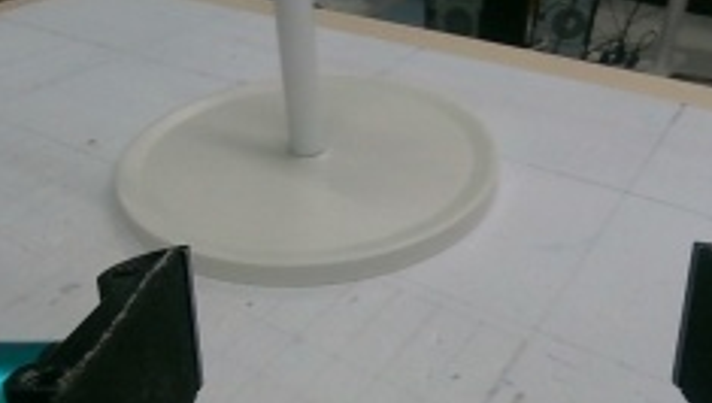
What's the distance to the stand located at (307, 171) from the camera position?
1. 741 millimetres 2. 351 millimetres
2
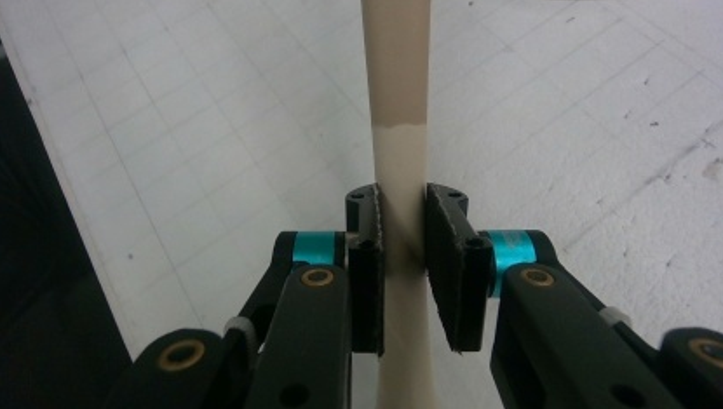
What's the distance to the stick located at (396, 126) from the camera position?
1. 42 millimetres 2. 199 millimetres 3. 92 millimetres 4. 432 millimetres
3
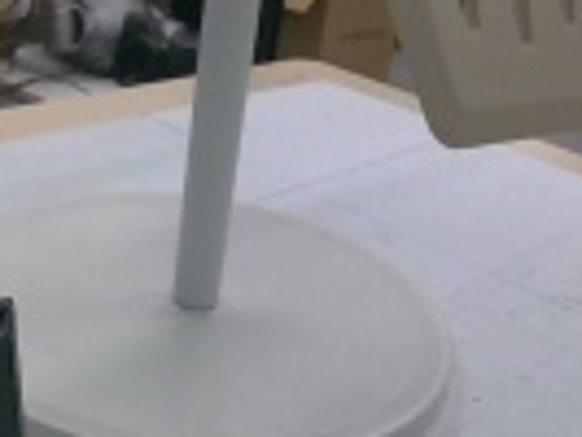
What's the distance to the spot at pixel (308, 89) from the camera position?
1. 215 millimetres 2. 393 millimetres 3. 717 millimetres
3
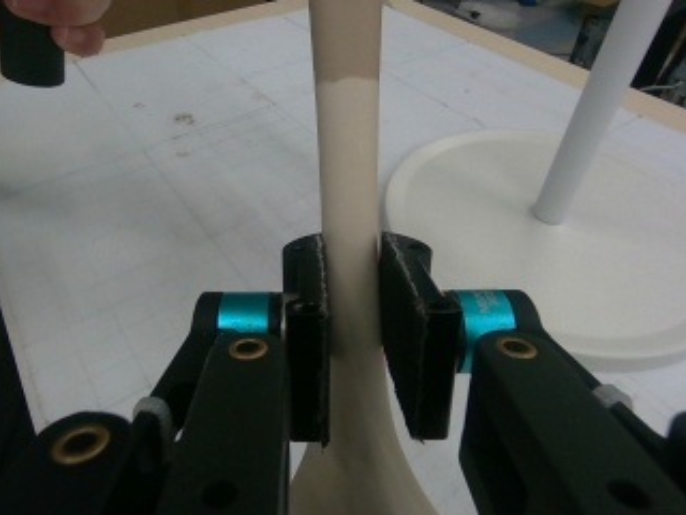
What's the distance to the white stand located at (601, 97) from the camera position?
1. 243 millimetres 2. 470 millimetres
1
